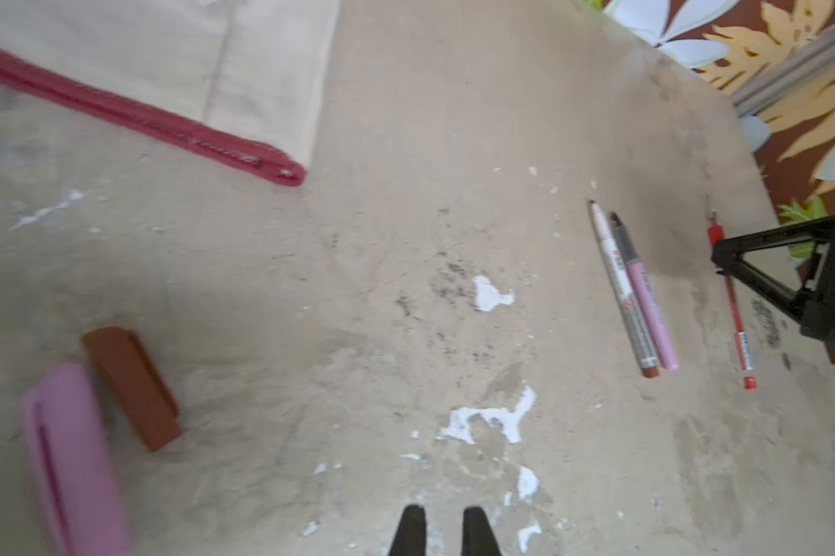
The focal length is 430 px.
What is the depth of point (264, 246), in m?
0.187
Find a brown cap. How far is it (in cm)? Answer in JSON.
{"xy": [131, 387], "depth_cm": 14.0}
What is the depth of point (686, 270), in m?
0.396
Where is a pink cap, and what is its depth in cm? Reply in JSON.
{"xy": [73, 463], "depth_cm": 12.6}
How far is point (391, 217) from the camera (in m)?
0.229
